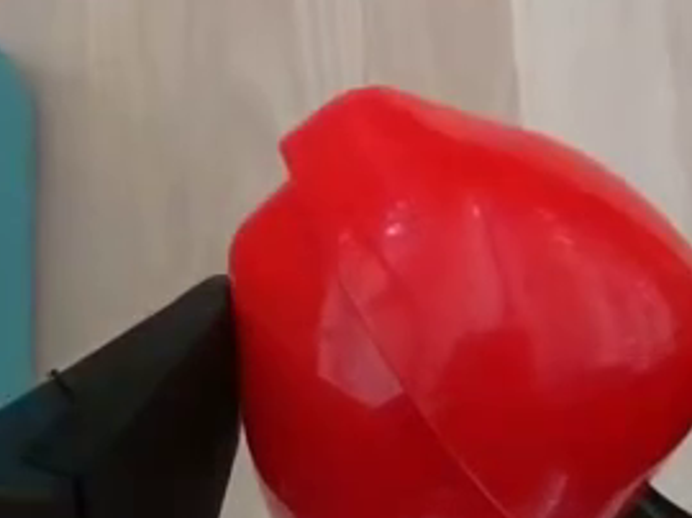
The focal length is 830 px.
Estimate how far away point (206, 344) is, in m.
0.08
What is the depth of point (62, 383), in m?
0.07
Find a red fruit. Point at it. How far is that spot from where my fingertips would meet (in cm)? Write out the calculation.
Where the fingertips would meet: pixel (463, 306), depth ≈ 10.9 cm
Red fruit: pixel (472, 352), depth ≈ 7.4 cm
Forward = object depth - fingertip depth = 7.4 - 10.9 = -3.5 cm
Right of the fingertips ≈ -0.2 cm
Down from the fingertips ≈ -0.2 cm
Total distance = √(forward² + right² + down²) = √((-3.5)² + (-0.2)² + (-0.2)²) = 3.5 cm
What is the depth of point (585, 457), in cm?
7.5
